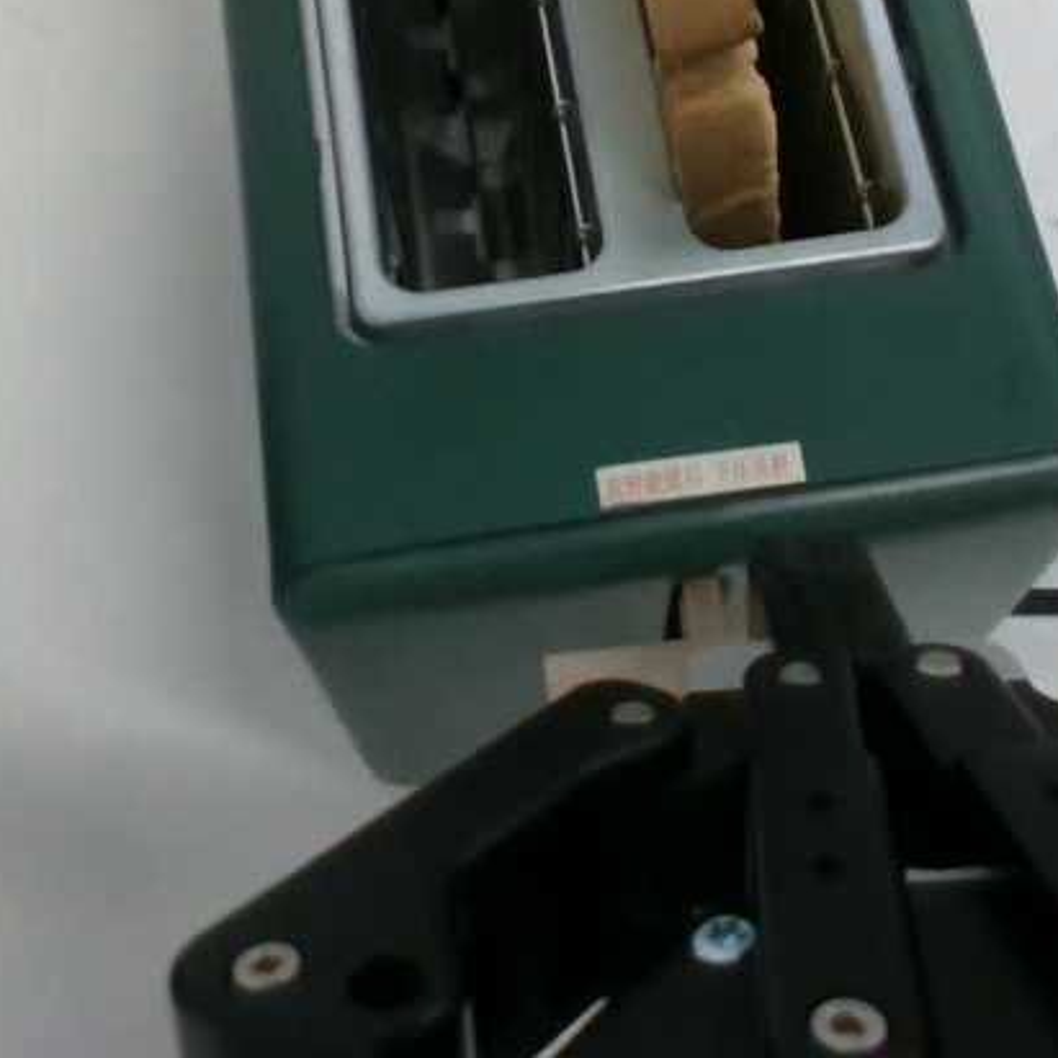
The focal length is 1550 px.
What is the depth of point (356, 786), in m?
0.36
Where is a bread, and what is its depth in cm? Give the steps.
Position in the image: (704, 21)
Edges: (651, 40), (760, 20)
Apparent size = sqrt((760 - 651)^2 + (40 - 20)^2) = 111 px
True size: about 1.5 cm
Depth = focal length * true size / apparent size = 1550 * 1.5 / 111 = 20.9 cm
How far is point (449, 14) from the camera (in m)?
0.36
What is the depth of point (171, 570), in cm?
38.1
